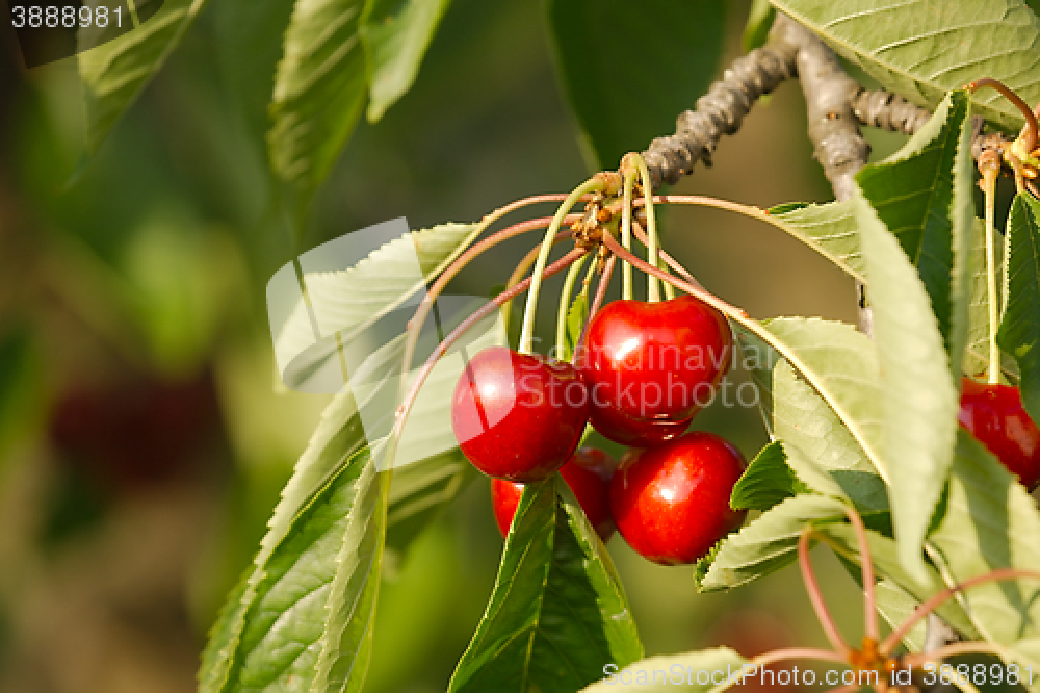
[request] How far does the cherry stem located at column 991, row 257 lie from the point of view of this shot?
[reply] 189 millimetres
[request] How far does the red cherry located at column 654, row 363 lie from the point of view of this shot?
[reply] 180 millimetres
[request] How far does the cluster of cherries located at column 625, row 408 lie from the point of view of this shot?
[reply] 186 millimetres
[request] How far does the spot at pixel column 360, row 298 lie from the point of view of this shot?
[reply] 218 millimetres
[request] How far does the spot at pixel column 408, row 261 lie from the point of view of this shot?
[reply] 214 millimetres
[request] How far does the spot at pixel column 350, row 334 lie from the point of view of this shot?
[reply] 223 millimetres
